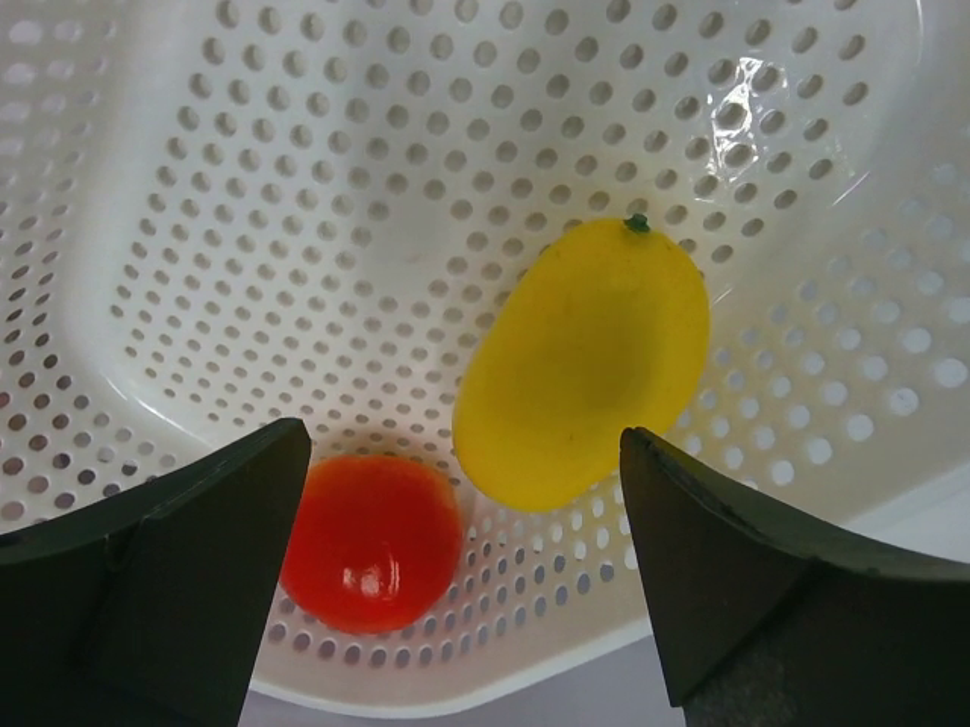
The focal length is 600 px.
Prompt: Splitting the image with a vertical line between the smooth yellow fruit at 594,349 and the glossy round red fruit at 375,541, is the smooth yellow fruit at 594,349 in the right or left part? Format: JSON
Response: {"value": "right"}

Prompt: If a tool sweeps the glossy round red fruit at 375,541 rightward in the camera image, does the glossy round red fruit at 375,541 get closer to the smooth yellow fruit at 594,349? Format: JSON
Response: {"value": "yes"}

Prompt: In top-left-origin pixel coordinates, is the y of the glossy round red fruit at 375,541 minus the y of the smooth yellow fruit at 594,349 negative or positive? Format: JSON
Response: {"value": "positive"}

